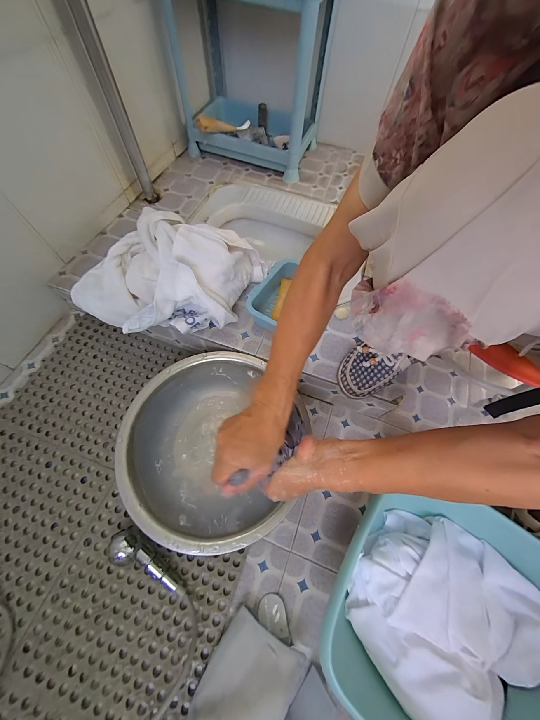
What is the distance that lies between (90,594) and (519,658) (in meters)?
0.67

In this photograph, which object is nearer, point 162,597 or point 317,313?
point 317,313

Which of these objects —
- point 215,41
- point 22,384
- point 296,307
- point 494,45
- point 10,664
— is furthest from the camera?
point 215,41

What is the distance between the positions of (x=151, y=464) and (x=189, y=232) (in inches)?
16.84

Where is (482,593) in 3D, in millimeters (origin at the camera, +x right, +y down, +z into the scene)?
(347, 383, 410)

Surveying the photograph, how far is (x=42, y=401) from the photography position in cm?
54.5

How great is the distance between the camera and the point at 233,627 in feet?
1.28

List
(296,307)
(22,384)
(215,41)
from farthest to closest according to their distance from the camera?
1. (215,41)
2. (22,384)
3. (296,307)

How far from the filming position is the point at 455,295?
0.460ft

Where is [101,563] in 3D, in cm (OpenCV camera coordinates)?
(-29.3, 35.4, 43.6)

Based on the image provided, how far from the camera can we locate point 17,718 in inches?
14.08

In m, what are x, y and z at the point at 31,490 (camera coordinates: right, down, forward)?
(-0.451, 0.247, 0.474)

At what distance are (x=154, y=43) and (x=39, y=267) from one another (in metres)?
0.67

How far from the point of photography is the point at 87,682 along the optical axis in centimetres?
37.5

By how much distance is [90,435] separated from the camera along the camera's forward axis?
1.708 feet

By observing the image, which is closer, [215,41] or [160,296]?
[160,296]

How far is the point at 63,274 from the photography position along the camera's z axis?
58.9 centimetres

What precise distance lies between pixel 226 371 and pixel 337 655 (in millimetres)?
456

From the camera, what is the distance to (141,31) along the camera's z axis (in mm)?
607

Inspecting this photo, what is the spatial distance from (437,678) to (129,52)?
54.53 inches

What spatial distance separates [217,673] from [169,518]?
0.22 metres

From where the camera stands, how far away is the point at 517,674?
1.189 feet

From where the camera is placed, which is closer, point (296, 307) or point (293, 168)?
point (296, 307)
